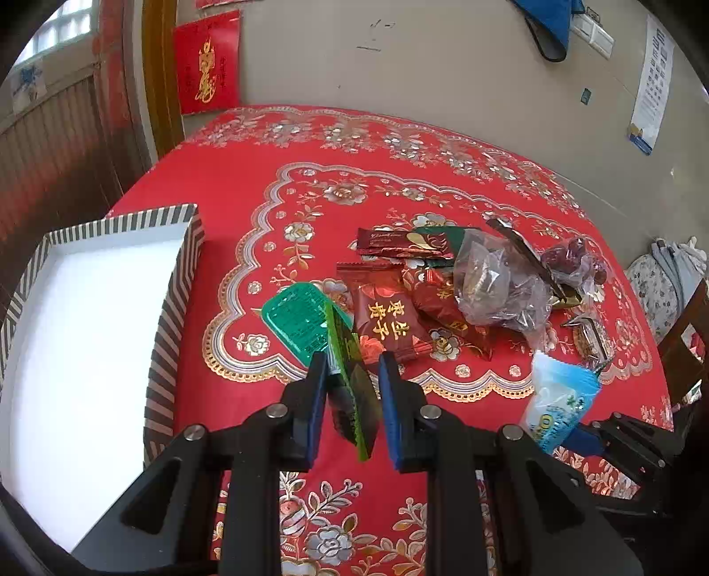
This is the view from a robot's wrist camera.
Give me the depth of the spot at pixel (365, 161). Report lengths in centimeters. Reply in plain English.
The spot at pixel (365, 161) is at a depth of 34.8cm.

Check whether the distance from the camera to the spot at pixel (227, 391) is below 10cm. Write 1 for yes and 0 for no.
0

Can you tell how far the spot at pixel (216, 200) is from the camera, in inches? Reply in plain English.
The spot at pixel (216, 200) has a depth from the camera of 10.1in.

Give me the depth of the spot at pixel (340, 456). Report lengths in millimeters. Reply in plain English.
From the lens, the spot at pixel (340, 456) is about 137mm away.

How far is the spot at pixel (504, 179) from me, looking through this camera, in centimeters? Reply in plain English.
Measured from the camera, the spot at pixel (504, 179) is 40.3cm away.

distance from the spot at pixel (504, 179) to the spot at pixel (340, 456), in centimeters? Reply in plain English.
In the real scene, the spot at pixel (504, 179) and the spot at pixel (340, 456) are separated by 48.8cm, point to point.

